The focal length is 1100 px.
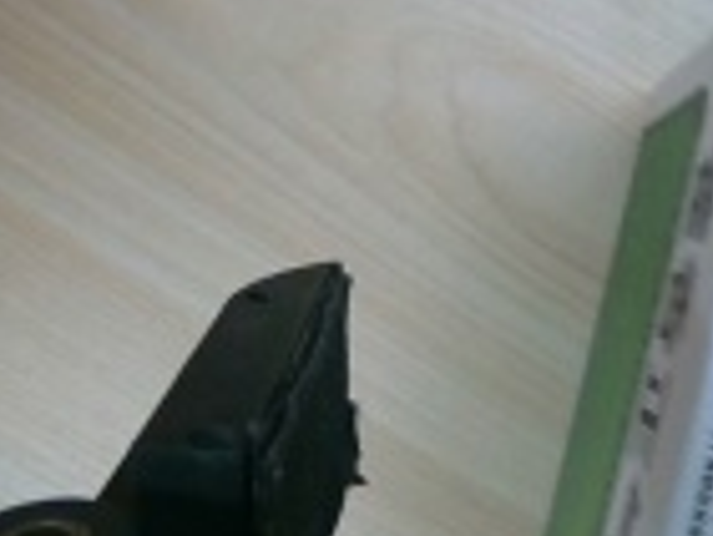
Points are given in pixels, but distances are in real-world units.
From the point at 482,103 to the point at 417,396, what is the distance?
6.2 centimetres

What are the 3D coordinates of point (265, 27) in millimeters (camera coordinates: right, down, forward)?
(-18, -49, 228)

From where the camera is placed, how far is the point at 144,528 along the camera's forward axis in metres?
0.074

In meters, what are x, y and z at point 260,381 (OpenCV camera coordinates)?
(-0.007, 0.008, 0.082)

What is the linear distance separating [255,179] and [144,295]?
33mm

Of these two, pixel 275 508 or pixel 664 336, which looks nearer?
pixel 275 508

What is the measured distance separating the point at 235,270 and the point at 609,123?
8.2 centimetres

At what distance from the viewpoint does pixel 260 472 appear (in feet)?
0.243

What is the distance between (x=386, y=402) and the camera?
0.226 m

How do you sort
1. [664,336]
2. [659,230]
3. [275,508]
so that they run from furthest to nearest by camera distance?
1. [659,230]
2. [664,336]
3. [275,508]

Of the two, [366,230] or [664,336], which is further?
[366,230]

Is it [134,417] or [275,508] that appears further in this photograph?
[134,417]

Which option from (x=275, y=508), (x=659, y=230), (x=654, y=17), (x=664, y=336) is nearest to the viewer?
(x=275, y=508)

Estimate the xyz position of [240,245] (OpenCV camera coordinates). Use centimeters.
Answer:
(-2.3, -0.5, 22.8)

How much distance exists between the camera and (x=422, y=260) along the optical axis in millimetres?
226

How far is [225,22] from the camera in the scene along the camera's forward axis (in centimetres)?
22.9

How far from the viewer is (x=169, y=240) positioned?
0.229m

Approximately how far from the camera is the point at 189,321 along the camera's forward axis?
229mm

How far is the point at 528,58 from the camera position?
22.4cm

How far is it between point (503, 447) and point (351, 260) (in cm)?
4.9

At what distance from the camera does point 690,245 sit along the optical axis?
0.153 m

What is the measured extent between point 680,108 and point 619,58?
0.038 m
